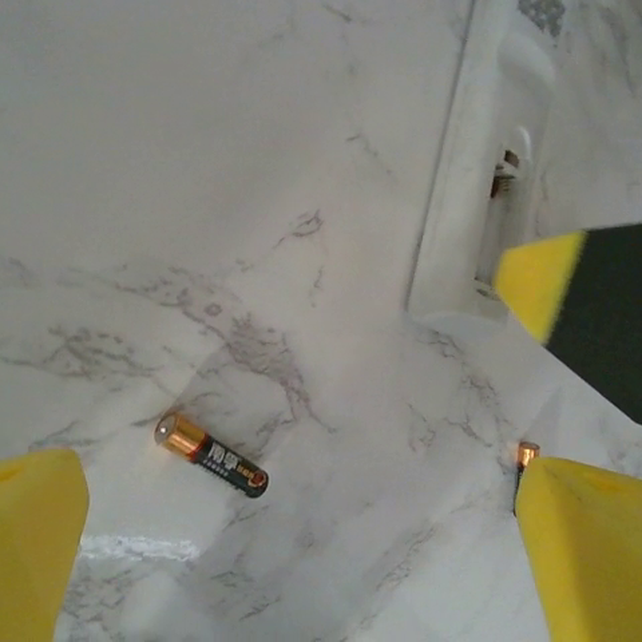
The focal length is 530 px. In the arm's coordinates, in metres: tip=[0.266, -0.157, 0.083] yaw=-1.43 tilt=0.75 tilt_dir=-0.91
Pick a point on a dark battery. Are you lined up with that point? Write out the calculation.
Dark battery: at (209, 454)
Spot straight below the gripper: (145, 386)
Offset right in the picture ≈ 0.014 m
Offset up in the picture ≈ -0.021 m
Picture right, in the arm's axes = (cos(yaw), sin(yaw)) = (cos(-1.43), sin(-1.43)) = (0.140, -0.990)
Picture up, in the arm's axes = (-sin(yaw), cos(yaw)) = (0.990, 0.140)
Move = offset right × picture right + offset up × picture up = 0.014 × (0.140, -0.990) + (-0.021) × (0.990, 0.140) = (-0.019, -0.017) m
Goal = tip + move = (0.266, -0.157) + (-0.019, -0.017) = (0.247, -0.174) m
Distance to move = √((-0.019)² + (-0.017)²) = 0.025 m
Lined up (within 0.02 m)? 0.025 ≥ 0.02, so no
